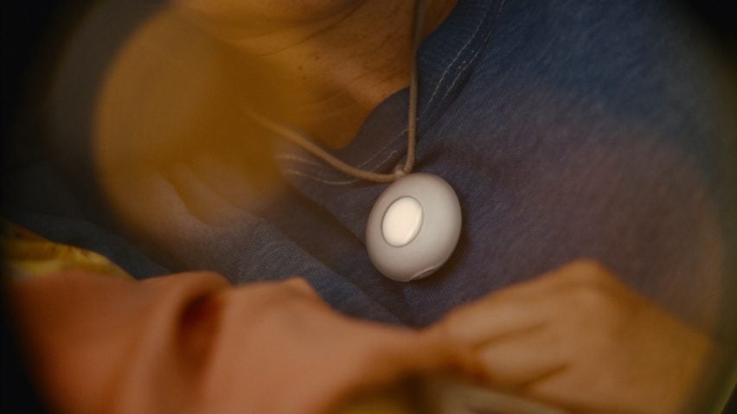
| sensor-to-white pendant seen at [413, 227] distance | 22.1 cm |
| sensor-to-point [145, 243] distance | 26.0 cm |
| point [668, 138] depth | 22.0 cm |
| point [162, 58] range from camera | 27.0 cm |
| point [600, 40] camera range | 23.2 cm |
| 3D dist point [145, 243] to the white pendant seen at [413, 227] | 11.2 cm |
